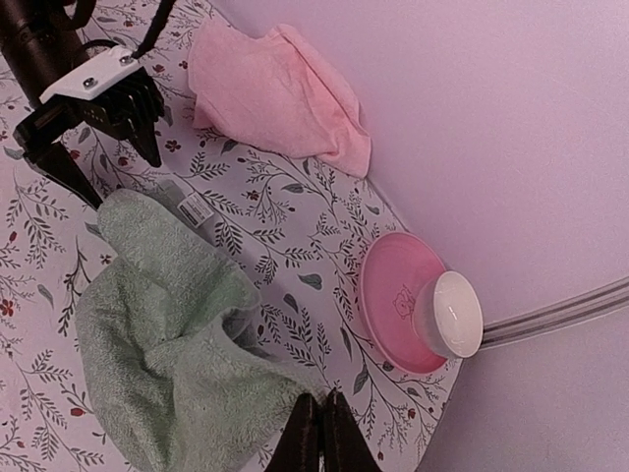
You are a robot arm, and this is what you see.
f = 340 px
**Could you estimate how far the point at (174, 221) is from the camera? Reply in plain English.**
It's about 23.6 cm away.

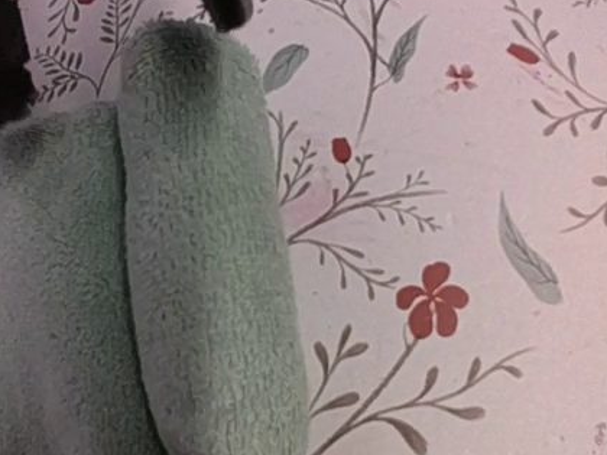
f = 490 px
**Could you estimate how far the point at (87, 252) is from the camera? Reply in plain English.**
It's about 11.2 cm away.

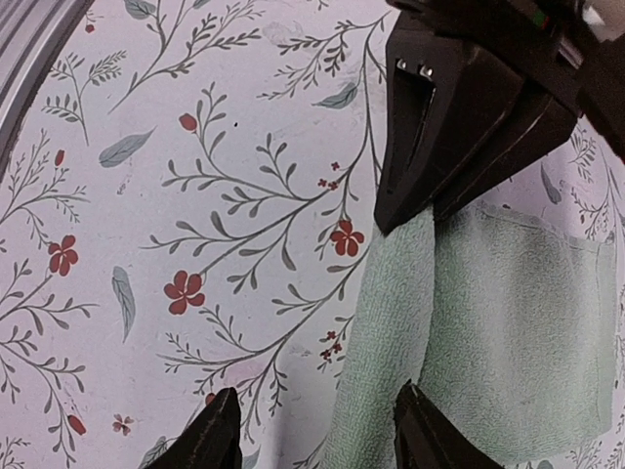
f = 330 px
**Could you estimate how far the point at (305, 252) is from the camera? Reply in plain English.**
It's about 14.2 cm away.

